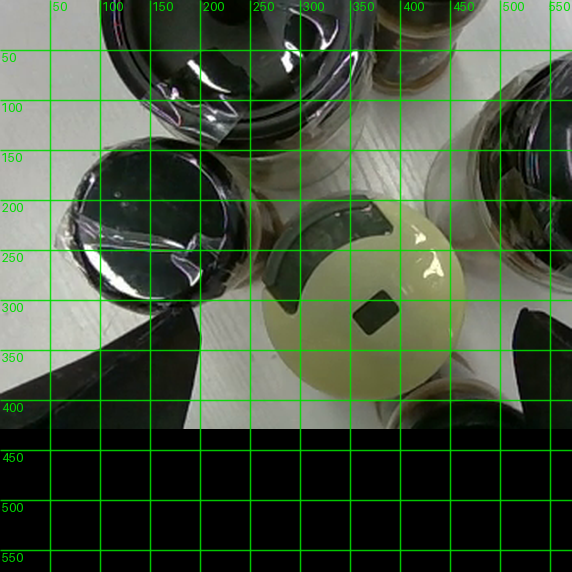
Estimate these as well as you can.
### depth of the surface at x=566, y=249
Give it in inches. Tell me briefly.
5 in or so.

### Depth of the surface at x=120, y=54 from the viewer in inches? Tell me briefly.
Depth: 6 in.

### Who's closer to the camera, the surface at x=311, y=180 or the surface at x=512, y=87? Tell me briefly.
The surface at x=512, y=87 is the nearer one.

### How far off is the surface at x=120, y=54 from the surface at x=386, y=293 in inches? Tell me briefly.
Looks like 3 in.

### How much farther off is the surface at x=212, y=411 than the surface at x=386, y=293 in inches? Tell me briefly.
Something like 4 in.

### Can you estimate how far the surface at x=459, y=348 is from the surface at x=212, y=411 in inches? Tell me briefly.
Somewhere around 4 in.

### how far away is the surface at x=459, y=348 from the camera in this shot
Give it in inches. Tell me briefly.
Close to 10 in.

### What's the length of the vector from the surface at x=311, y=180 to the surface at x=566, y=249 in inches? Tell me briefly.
roughly 5 in

